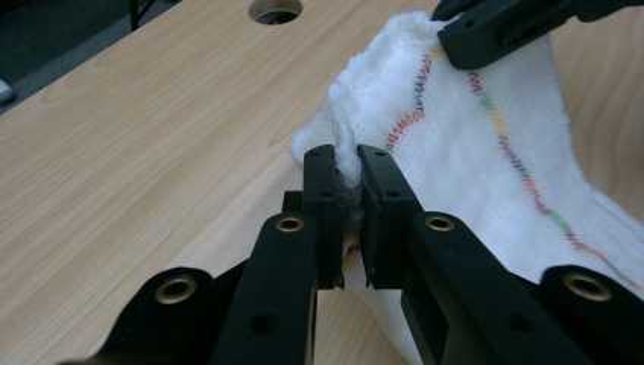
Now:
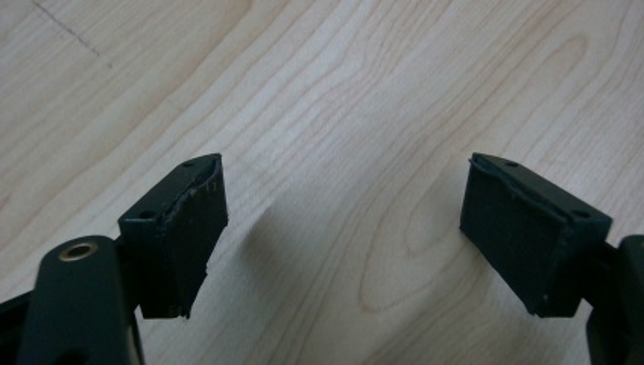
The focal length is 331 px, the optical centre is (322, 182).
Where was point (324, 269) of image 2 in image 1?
out of view
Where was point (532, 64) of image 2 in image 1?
out of view
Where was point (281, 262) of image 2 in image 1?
out of view
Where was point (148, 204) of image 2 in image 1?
on the gripper
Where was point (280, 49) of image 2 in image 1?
out of view
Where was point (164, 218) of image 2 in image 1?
on the gripper
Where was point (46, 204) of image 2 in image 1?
out of view
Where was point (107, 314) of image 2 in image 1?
on the gripper
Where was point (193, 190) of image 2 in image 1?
on the gripper
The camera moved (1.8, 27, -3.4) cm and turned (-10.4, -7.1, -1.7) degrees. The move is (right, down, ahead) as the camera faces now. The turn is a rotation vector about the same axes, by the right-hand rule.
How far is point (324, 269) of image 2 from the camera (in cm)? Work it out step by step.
Match in image 1: out of view, so can't triangulate
Estimated depth ≈ 10.2 cm
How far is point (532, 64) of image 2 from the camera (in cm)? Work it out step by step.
Match in image 1: out of view, so can't triangulate
Estimated depth ≈ 12.0 cm
